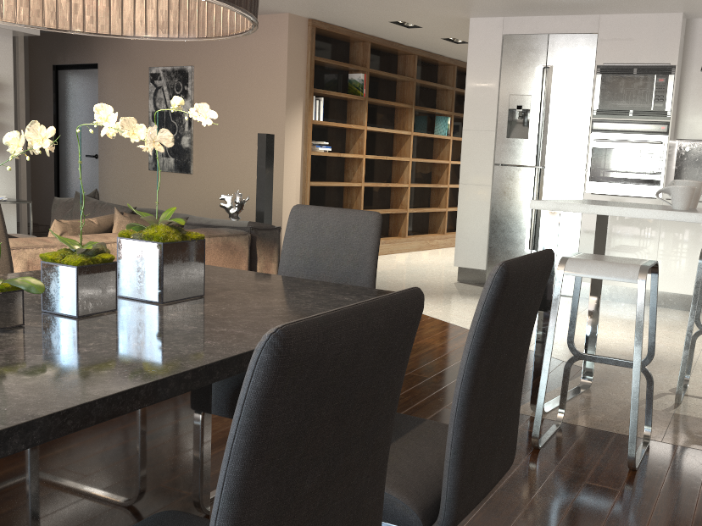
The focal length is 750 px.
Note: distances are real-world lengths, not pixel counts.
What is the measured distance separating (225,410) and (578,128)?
16.9ft

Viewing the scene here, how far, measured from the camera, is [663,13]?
19.8 ft

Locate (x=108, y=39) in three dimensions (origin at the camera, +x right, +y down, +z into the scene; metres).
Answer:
(-2.86, -2.67, 9.29)

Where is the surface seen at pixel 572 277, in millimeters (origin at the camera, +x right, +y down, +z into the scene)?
(2028, 131, 6662)

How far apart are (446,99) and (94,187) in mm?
4651

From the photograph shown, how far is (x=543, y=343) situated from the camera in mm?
3368

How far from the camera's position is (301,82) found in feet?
25.1

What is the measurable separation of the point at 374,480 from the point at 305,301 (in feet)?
3.07

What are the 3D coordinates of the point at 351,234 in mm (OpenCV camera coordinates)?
(4, -98, 2549)

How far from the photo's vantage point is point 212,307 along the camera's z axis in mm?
1848

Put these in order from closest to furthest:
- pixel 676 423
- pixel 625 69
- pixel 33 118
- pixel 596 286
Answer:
pixel 676 423, pixel 596 286, pixel 625 69, pixel 33 118

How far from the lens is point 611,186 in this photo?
6398 millimetres

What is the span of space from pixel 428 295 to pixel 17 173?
458 cm

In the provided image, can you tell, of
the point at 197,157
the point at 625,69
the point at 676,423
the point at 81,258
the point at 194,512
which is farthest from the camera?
the point at 197,157

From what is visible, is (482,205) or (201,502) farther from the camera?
(482,205)

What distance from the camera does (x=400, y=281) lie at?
711 centimetres

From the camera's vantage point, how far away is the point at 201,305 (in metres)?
1.87

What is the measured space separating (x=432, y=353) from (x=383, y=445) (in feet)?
11.3

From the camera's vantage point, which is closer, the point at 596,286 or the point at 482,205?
the point at 596,286

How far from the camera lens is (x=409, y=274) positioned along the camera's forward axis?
25.0ft

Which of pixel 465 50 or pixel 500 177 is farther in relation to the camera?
pixel 465 50

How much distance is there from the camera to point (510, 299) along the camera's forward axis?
4.69ft

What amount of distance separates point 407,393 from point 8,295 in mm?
2404
